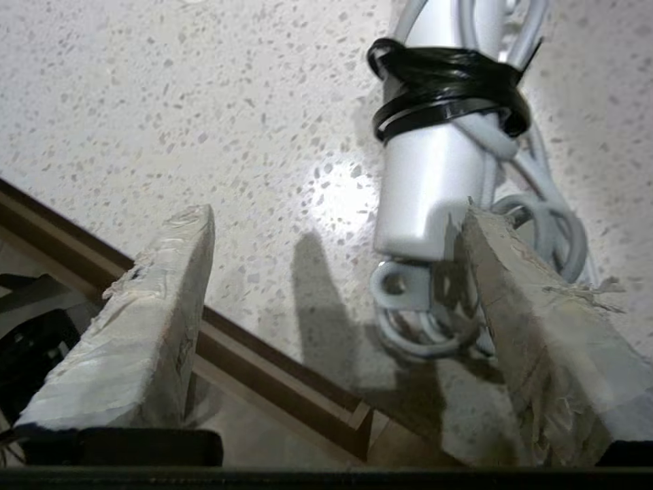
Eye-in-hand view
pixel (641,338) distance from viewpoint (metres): 0.185
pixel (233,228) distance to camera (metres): 0.212
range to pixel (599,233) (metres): 0.187
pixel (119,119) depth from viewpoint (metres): 0.220
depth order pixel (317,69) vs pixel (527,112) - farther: pixel (317,69)
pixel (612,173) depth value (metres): 0.186
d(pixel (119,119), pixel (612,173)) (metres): 0.233
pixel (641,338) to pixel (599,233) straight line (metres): 0.047
